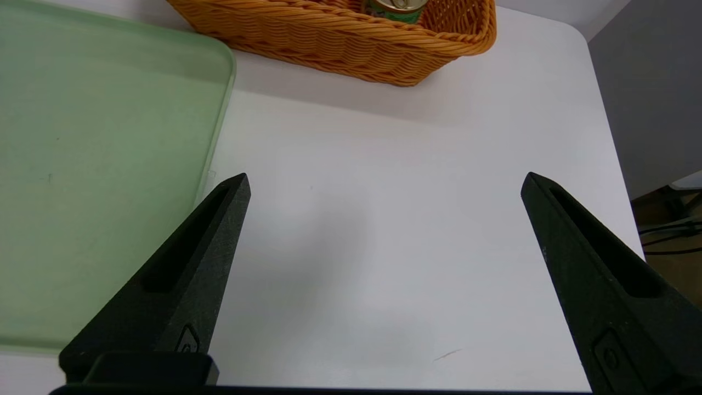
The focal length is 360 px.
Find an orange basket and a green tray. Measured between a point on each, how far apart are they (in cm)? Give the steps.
Orange basket: at (315, 33), depth ≈ 29.0 cm
Green tray: at (115, 84), depth ≈ 29.8 cm
Gap in the image plane ≈ 17.4 cm
Depth gap = 29.8 - 29.0 = 0.8 cm
Straight-line distance = √(gap in the image plane² + depth gap²) = √(17.4² + 0.8²) = 17.4 cm
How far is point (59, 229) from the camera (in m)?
0.245
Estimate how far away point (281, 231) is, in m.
0.277
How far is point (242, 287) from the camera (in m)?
0.254
